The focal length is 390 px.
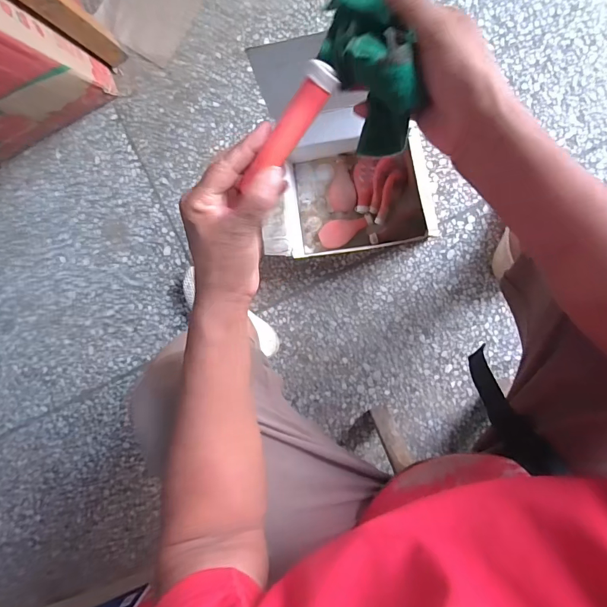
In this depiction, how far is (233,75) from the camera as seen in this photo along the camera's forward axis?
2.511 feet

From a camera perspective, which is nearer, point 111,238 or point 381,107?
point 381,107

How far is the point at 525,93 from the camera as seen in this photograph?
26.54 inches

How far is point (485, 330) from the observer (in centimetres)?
74.7

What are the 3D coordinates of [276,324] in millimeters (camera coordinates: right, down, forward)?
(-53, 39, 820)

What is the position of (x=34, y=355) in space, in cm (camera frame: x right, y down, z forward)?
(-61.1, 11.4, 93.0)

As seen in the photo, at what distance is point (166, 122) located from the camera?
803 mm

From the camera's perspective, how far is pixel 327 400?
82.3cm

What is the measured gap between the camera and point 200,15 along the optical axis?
752mm

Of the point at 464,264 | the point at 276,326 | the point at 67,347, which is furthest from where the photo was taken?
the point at 67,347

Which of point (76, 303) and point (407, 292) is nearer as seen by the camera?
point (407, 292)

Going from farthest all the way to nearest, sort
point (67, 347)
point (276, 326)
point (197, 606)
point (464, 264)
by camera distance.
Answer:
point (67, 347) > point (276, 326) > point (464, 264) > point (197, 606)

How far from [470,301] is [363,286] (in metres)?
0.21

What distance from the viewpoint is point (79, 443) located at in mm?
949

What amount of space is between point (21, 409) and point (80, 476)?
8.19 inches

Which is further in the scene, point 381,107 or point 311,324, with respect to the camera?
point 311,324

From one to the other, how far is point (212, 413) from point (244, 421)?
0.099 ft

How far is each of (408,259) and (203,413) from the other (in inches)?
21.50

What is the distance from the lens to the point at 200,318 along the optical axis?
11.91 inches

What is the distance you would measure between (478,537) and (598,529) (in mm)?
69

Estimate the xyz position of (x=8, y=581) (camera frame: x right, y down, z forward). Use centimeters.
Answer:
(-71.4, 66.6, 104.4)

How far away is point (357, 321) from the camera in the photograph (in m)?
0.79

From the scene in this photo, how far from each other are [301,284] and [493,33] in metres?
0.59
